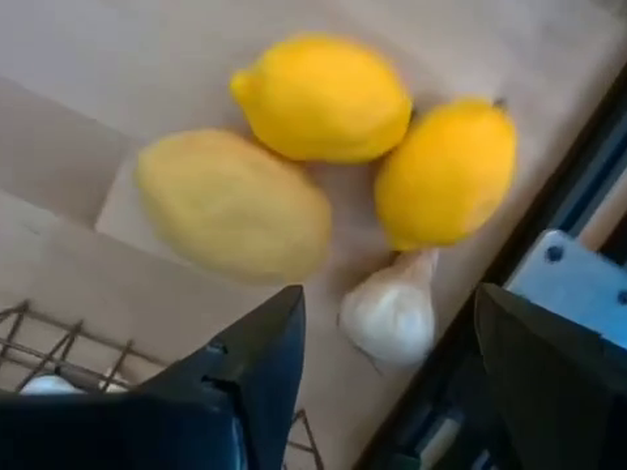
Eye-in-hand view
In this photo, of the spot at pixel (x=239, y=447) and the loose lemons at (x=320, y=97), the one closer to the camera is the spot at pixel (x=239, y=447).
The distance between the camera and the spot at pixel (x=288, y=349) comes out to 3.4 inches.
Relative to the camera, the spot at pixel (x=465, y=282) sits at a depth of 8.7 inches.
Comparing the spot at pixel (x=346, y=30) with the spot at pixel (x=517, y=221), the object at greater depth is the spot at pixel (x=517, y=221).
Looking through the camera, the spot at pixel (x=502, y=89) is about 7.5 inches away.
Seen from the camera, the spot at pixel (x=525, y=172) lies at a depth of 8.0 inches.
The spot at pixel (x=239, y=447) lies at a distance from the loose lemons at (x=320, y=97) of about 4.6 inches.
